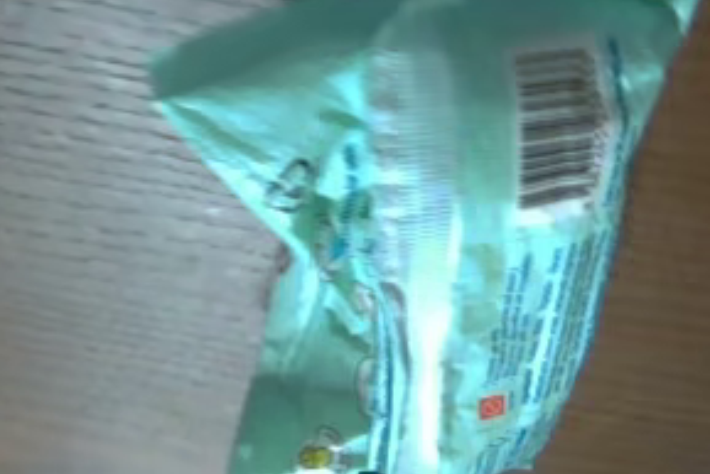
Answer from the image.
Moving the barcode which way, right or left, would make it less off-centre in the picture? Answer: left
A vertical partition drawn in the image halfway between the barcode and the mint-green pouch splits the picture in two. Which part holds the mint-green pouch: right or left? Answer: left
